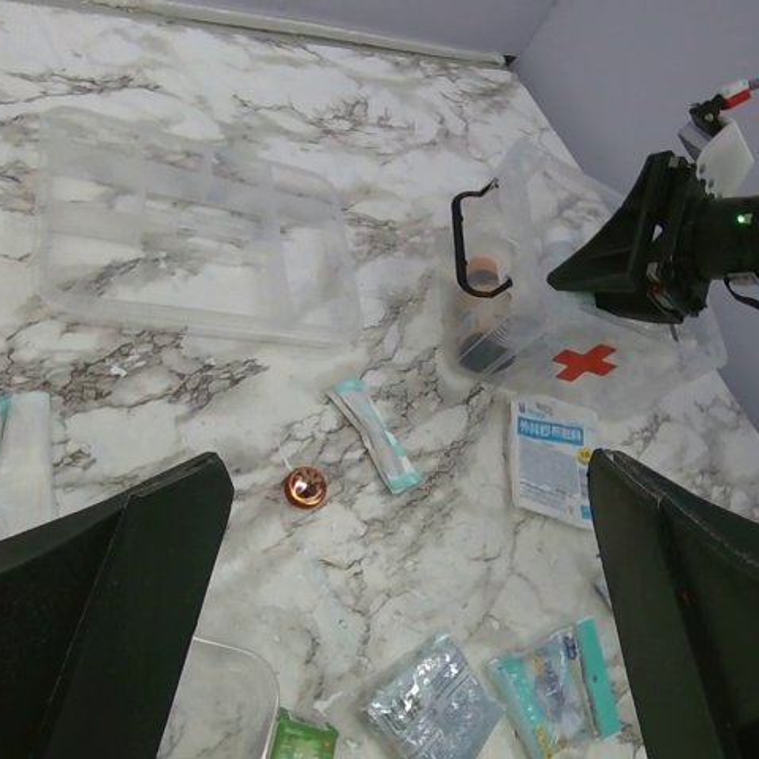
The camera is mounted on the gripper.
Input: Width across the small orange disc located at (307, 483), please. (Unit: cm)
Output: 2.7 centimetres
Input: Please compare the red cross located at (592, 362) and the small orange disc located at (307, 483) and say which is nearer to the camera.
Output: the small orange disc
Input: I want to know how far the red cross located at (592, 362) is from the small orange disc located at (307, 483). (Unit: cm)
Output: 24.6 centimetres
